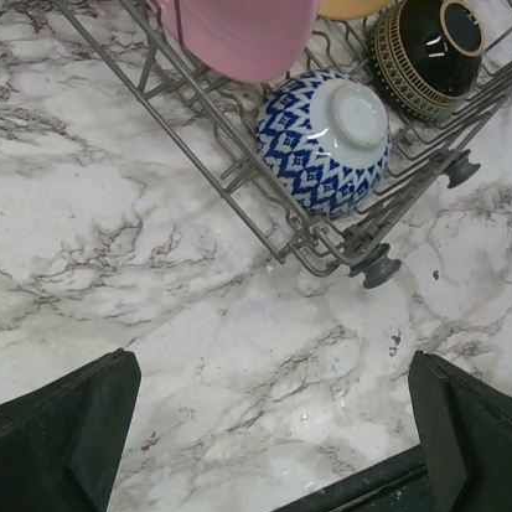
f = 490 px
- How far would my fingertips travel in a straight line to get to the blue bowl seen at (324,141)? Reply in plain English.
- 0.241 metres away.
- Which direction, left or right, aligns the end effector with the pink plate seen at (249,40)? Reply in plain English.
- Easy: left.
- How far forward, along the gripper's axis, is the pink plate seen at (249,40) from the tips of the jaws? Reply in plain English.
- About 0.265 metres.
